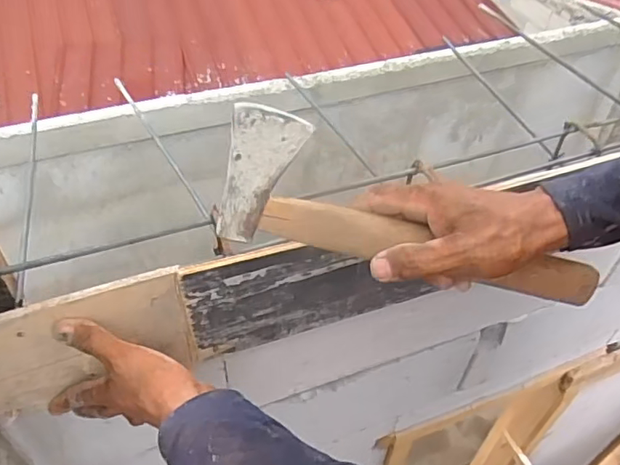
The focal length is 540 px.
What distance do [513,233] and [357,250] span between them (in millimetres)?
112

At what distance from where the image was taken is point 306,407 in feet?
2.485

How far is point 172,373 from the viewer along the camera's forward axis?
43.2 centimetres

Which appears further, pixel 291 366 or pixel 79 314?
pixel 291 366

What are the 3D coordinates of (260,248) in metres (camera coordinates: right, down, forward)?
(-0.043, 0.014, 0.474)

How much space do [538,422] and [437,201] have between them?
1.142 m

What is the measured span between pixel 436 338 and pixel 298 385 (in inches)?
8.42

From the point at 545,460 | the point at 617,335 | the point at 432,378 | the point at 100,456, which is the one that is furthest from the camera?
the point at 545,460

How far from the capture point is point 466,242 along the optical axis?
15.22 inches

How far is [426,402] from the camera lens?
3.089 ft

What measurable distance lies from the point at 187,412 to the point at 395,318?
13.93 inches

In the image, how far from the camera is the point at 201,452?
380 mm

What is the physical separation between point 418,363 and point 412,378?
0.045 m

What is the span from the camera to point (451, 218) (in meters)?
0.392

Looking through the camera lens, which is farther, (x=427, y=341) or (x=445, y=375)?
(x=445, y=375)

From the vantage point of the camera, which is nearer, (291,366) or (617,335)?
(291,366)

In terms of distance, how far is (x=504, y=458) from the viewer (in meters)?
1.512

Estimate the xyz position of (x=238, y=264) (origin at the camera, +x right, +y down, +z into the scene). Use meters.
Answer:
(-0.063, 0.027, 0.473)

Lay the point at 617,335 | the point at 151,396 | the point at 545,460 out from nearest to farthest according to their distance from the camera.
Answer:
the point at 151,396
the point at 617,335
the point at 545,460

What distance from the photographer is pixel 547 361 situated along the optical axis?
1.048 m

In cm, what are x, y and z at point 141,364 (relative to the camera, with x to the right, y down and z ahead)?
(-13.3, 10.4, 42.7)

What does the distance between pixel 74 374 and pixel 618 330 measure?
1026mm

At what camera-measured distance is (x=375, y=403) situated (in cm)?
86.6
